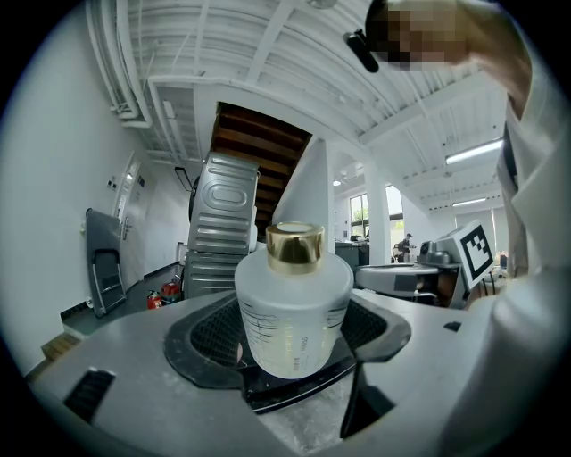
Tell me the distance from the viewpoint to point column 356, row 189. about 546.7 centimetres
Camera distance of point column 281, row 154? about 178.9 centimetres
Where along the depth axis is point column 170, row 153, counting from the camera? about 166.1 centimetres
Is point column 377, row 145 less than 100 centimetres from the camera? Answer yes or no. no
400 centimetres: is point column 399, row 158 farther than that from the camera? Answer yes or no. no
